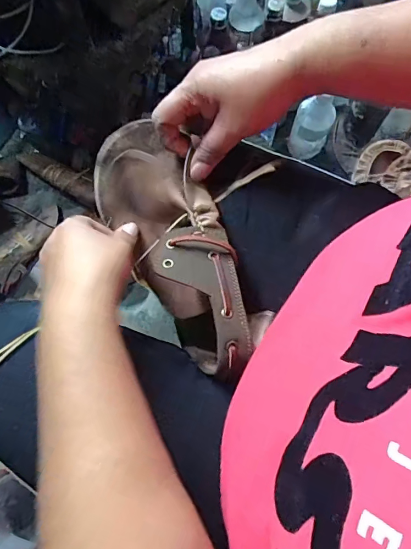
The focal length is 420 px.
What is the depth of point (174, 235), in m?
0.326
